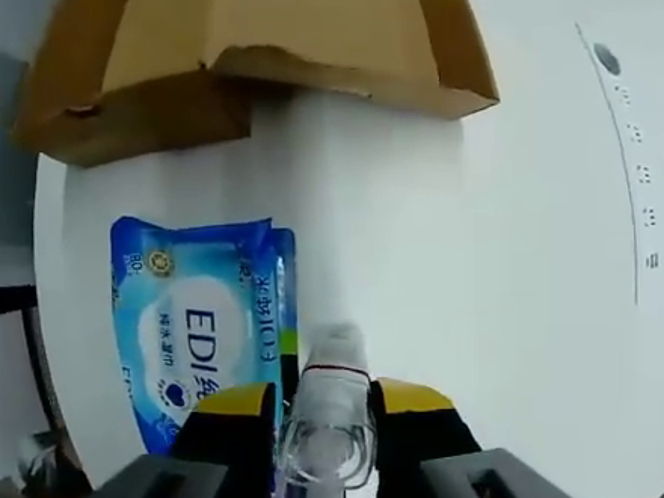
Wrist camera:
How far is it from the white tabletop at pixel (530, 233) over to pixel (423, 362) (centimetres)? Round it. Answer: 12 centimetres
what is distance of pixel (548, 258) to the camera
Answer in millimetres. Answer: 194 millimetres
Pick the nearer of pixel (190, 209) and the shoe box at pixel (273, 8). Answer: the shoe box at pixel (273, 8)
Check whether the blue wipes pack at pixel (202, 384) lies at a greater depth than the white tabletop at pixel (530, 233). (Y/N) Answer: N
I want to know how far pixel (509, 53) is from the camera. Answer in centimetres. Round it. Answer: 20 centimetres
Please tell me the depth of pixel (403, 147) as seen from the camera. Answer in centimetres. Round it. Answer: 20 centimetres
